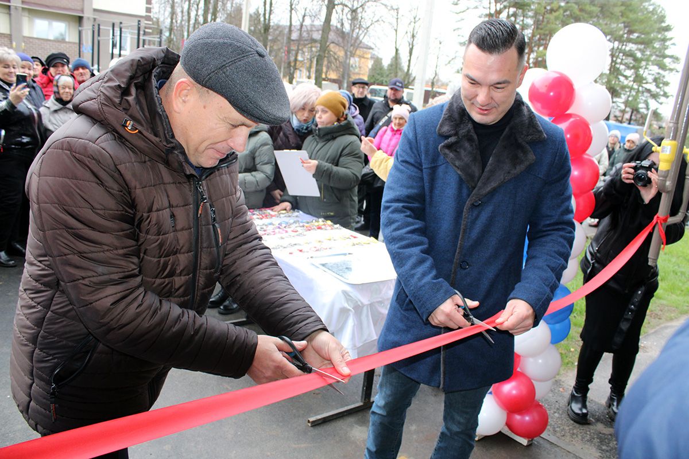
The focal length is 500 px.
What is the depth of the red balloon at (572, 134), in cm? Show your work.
Edges: (565, 114), (585, 152)
Physical span ≈ 24.4 cm
Apparent span = sqrt((585 - 565)^2 + (152 - 114)^2) = 43 px
Distance = focal length * physical span / apparent span = 500 * 24.4 / 43 = 283.7 cm
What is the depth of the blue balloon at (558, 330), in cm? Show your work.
Edges: (569, 317), (552, 343)
Physical span ≈ 19.3 cm
Apparent span = sqrt((569 - 552)^2 + (343 - 317)^2) = 31 px
Distance = focal length * physical span / apparent span = 500 * 19.3 / 31 = 311.3 cm
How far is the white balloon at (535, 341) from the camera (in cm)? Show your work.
Edges: (514, 351), (550, 331)
Physical span ≈ 23.3 cm
Apparent span = sqrt((550 - 514)^2 + (351 - 331)^2) = 41 px
Distance = focal length * physical span / apparent span = 500 * 23.3 / 41 = 284.1 cm
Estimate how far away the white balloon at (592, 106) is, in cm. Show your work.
Edges: (604, 86), (590, 124)
Physical span ≈ 23.1 cm
Apparent span = sqrt((604 - 590)^2 + (124 - 86)^2) = 40 px
Distance = focal length * physical span / apparent span = 500 * 23.1 / 40 = 288.8 cm
